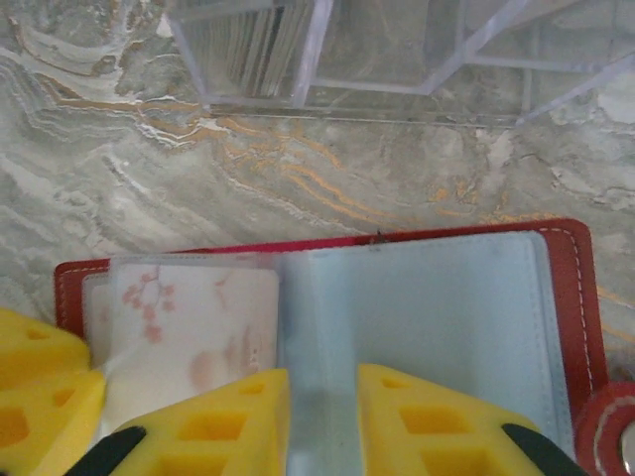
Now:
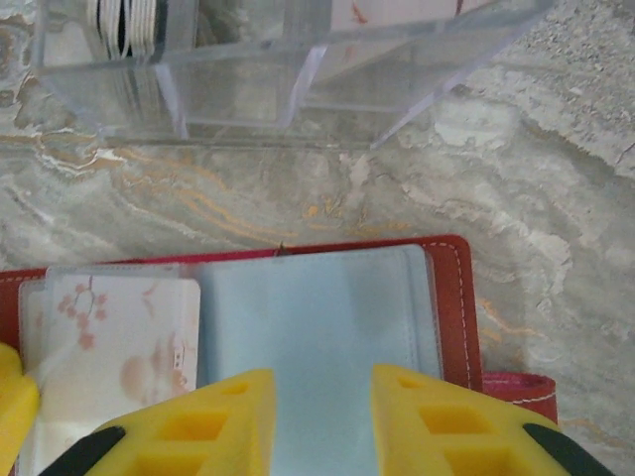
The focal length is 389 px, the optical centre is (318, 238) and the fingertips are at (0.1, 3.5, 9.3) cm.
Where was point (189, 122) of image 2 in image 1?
[311, 84]
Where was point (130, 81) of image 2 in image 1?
[270, 25]
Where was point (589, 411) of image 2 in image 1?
out of view
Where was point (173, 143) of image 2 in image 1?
[283, 112]
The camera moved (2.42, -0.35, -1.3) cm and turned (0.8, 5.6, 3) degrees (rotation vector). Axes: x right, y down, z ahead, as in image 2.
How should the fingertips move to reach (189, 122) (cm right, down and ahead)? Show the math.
Match in image 1: (311, 84)
Lens distortion: small
Without the rotation = (311, 84) rotated by (-0.8, -5.6, -3) degrees = (265, 91)
Shift in x = 265 - 189 = 76 px
Pixels from centre = 265 - 318 = -53 px
Depth = (focal length * move right - pixels from centre * move ahead) / shift = (389 * 2.42 - (-53) * (-1.3)) / 76 = (941.38 - 68.9) / 76 = 872.48 / 76 = 11.5 cm
Right of the camera = (x - centre x) * depth / focal length = (189 - 318) * 11.5 / 389 = -3.8 cm
Down from the camera = (y - centre y) * depth / focal length = (122 - 238) * 11.5 / 389 = -3.4 cm
Offset = (right, down, depth) - fingertips = (-3.8, -3.4, 11.5) - (0.1, 3.5, 9.3) = (-3.9, -6.9, 2.2) cm
Would the fingertips close on that exact spot? no
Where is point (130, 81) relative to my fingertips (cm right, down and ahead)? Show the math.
Match in image 1: (270, 25)
Lens distortion: small
Without the rotation = (270, 25) rotated by (-0.8, -5.6, -3) degrees = (220, 32)
Shift in x = 220 - 130 = 90 px
Pixels from centre = 220 - 318 = -98 px
Depth = (focal length * move right - pixels from centre * move ahead) / shift = (389 * 2.42 - (-98) * (-1.3)) / 90 = (941.38 - 127.4) / 90 = 813.98 / 90 = 9.0 cm
Right of the camera = (x - centre x) * depth / focal length = (130 - 318) * 9.0 / 389 = -4.3 cm
Down from the camera = (y - centre y) * depth / focal length = (81 - 238) * 9.0 / 389 = -3.6 cm
Offset = (right, down, depth) - fingertips = (-4.3, -3.6, 9.0) - (0.1, 3.5, 9.3) = (-4.4, -7.1, -0.3) cm
Would the fingertips close on that exact spot? no
